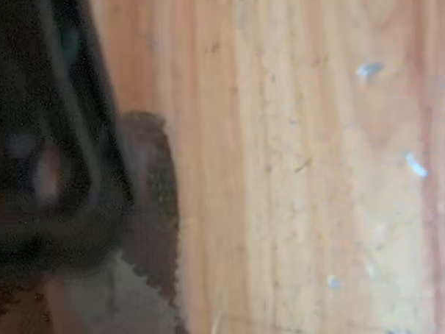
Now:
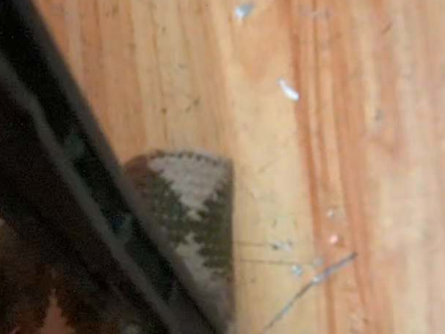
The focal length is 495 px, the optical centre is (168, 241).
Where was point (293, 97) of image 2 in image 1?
[420, 174]
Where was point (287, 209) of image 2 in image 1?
[406, 294]
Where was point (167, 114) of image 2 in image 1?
[271, 172]
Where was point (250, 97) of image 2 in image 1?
[371, 167]
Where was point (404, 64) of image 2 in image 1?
out of view
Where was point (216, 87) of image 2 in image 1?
[333, 150]
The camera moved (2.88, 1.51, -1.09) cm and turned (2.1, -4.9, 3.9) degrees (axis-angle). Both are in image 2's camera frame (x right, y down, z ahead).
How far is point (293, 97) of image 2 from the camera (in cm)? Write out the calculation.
In image 1: (420, 174)
Lens distortion: small, but non-square pixels can throw off triangulation
Estimated depth ~ 9.8 cm
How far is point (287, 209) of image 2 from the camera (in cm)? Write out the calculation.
In image 1: (406, 294)
Lens distortion: small
Corrected for the turn = (406, 294) rotated by (-2.1, 4.9, -3.9) degrees = (466, 297)
Parallax in x = 466 - 287 = 179 px
Pixels from centre = 466 - 168 = 298 px
Depth = (focal length * move right - pixels from centre * move ahead) / parallax = (495 * 2.88 - 298 * (-1.09)) / 179 = (1425.6 - (-324.82)) / 179 = 1750.42 / 179 = 9.8 cm
